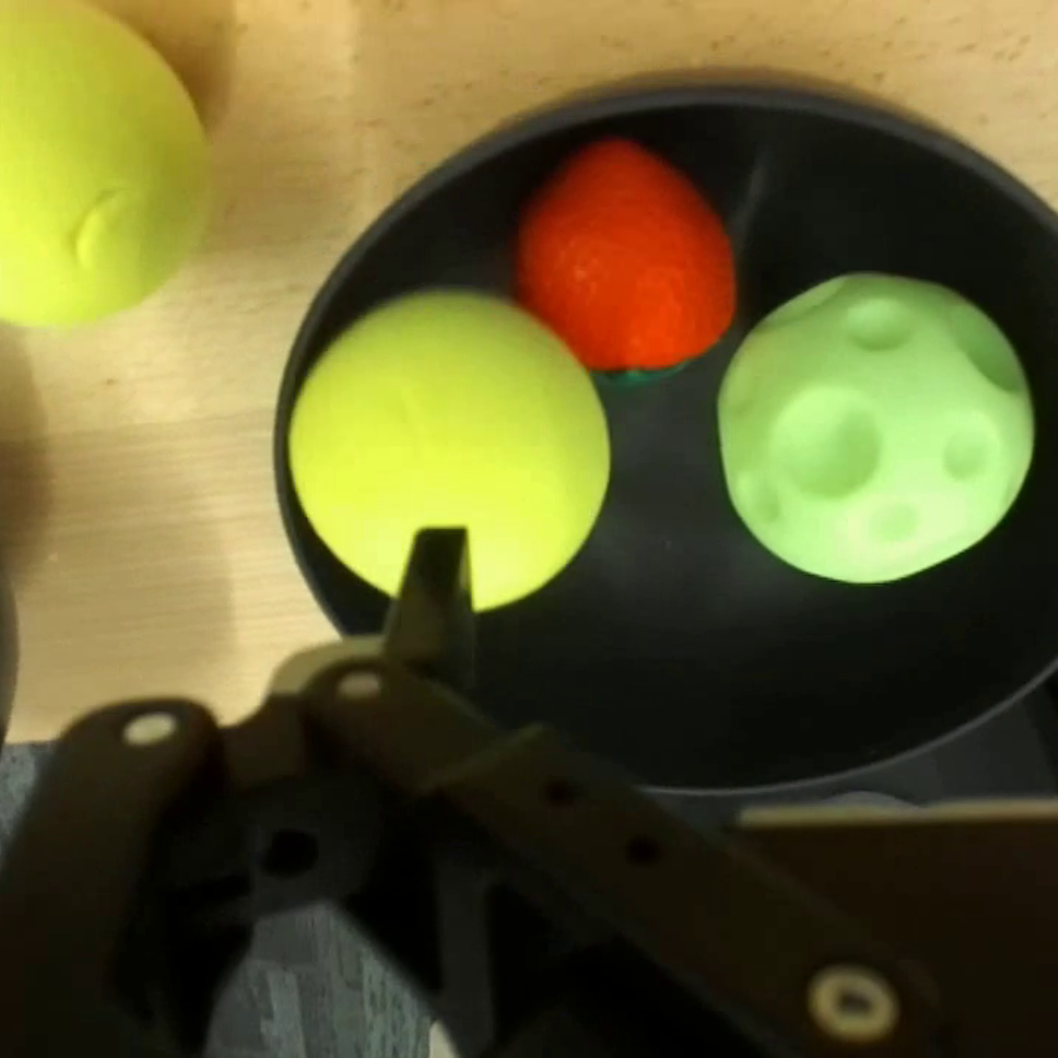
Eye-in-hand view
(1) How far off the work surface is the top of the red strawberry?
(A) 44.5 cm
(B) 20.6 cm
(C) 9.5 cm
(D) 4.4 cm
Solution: D
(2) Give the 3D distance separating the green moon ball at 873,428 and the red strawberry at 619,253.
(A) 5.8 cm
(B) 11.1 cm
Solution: A
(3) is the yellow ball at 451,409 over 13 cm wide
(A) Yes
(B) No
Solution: B
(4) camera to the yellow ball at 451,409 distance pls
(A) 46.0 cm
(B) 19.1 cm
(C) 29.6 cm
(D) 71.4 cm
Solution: B
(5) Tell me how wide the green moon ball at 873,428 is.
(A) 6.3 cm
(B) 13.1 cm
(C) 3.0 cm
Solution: A
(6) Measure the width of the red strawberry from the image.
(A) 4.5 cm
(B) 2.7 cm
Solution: A
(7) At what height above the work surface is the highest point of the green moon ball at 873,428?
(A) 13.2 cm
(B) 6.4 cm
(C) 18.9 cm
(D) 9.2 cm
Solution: B
